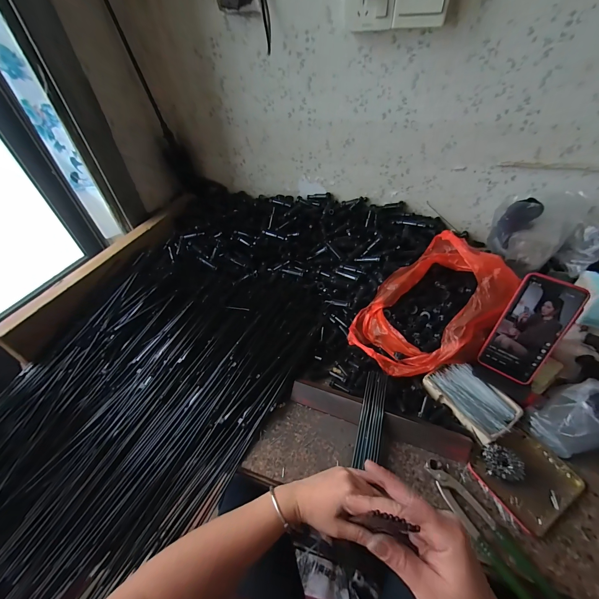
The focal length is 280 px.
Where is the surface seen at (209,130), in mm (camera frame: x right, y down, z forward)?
(-252, -473, 789)

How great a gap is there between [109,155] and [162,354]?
0.499 metres

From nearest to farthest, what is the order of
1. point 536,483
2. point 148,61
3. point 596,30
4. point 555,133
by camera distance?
point 536,483 < point 596,30 < point 555,133 < point 148,61

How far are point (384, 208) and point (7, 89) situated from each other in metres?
0.965

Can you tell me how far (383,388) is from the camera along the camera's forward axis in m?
0.479

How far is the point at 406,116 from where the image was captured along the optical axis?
2.017ft

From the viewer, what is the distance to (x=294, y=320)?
0.590m

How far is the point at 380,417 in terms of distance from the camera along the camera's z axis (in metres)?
0.456

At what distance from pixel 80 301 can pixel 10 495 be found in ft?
1.046

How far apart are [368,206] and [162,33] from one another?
0.625 metres

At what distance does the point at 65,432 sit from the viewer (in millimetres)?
452

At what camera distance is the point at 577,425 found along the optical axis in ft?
1.276

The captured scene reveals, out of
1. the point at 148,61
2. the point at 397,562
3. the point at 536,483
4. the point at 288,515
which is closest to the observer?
the point at 397,562

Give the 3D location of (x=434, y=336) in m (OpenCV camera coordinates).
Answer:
(0.241, 0.065, 0.504)

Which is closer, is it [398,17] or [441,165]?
[398,17]

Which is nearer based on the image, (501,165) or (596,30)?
(596,30)

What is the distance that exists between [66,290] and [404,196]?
789mm

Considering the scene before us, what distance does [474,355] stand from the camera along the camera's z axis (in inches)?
18.91

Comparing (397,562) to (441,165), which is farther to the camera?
(441,165)

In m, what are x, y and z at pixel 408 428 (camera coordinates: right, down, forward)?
(0.176, 0.208, 0.455)

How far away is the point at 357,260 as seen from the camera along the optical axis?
66.3cm

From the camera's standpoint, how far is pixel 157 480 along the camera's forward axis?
0.409m
